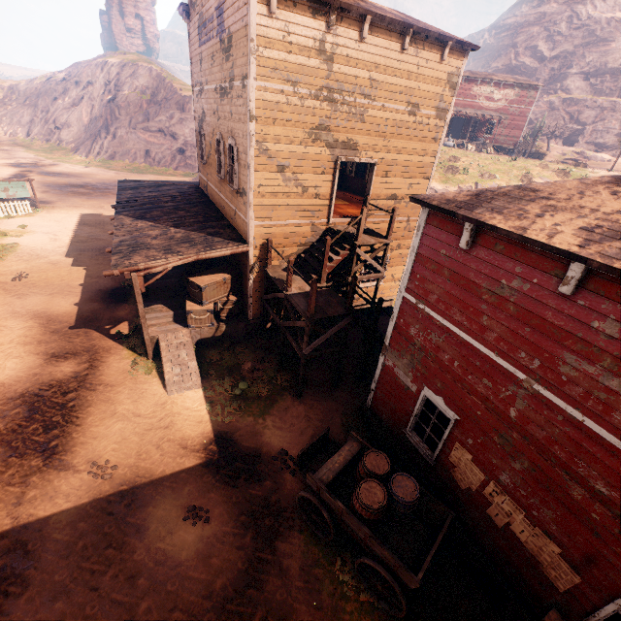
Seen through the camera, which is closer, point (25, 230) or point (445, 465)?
point (445, 465)

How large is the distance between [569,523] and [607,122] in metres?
60.8

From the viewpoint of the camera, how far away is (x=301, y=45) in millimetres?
8820

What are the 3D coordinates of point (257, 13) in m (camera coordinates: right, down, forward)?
(-1.37, -7.71, 8.05)

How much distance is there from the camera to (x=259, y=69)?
869cm

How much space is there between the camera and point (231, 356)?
12.2 meters

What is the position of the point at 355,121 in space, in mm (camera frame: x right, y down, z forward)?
(1548, -6477, 10656)

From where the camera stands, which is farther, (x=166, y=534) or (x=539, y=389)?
(x=166, y=534)

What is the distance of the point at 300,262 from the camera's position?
11867 mm

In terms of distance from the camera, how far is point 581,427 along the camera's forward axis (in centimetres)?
451

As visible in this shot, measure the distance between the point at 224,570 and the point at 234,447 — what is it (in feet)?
9.44

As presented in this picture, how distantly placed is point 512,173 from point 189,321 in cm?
3197

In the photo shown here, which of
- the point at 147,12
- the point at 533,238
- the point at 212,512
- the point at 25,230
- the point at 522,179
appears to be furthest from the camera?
the point at 147,12

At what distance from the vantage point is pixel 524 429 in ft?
17.3

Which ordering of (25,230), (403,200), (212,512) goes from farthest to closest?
(25,230) → (403,200) → (212,512)

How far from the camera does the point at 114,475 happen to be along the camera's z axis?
796 cm

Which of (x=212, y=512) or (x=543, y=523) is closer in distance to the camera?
(x=543, y=523)

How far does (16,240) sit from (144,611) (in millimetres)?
22574

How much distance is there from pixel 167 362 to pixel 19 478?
4.55 m

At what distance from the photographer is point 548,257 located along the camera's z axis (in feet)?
15.0

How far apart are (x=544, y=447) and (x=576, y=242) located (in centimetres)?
326

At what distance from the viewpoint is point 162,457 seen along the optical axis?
8500 millimetres

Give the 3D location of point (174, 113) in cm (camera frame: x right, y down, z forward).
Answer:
(-2005, -2903, 4566)
